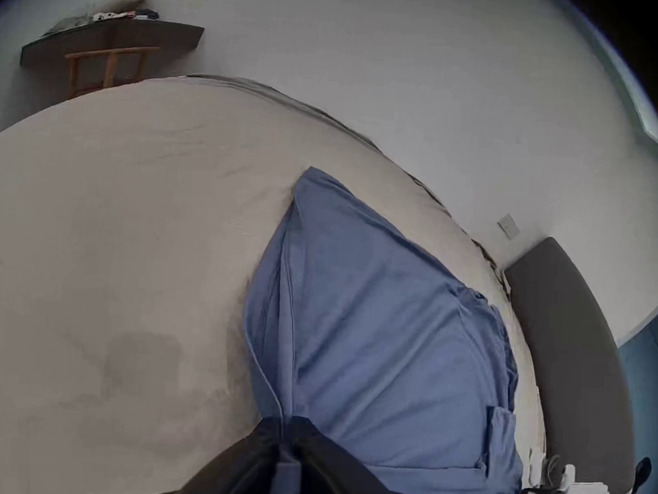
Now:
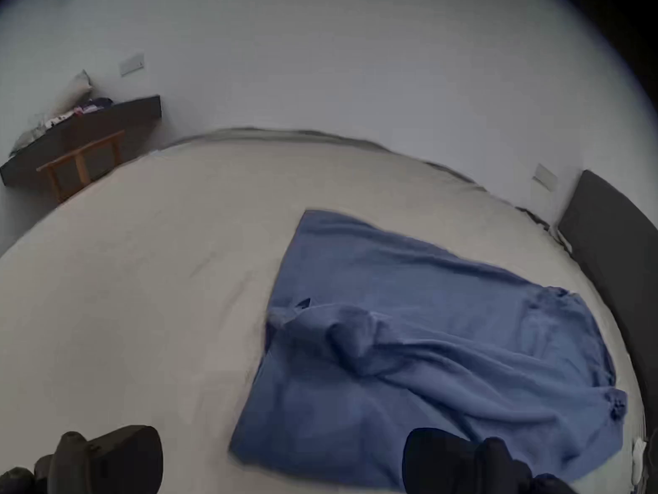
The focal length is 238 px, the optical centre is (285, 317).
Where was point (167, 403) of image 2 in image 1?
[233, 225]
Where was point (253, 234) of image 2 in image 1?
[279, 169]
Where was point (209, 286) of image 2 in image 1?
[255, 185]
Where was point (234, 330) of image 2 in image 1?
[269, 208]
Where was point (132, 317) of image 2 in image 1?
[207, 182]
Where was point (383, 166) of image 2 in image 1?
[371, 162]
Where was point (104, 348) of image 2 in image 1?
[188, 191]
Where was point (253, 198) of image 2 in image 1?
[279, 148]
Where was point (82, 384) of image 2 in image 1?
[171, 204]
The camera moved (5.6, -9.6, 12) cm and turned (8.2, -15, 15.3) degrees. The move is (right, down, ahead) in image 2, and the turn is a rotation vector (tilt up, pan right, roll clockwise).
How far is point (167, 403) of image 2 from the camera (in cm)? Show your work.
Same point in image 1: (233, 225)
Lens distortion: too large to triangulate
Depth by eye ≈ 11.7 cm
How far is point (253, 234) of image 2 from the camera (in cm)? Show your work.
Same point in image 1: (279, 169)
Lens distortion: too large to triangulate
Depth by eye ≈ 22.3 cm
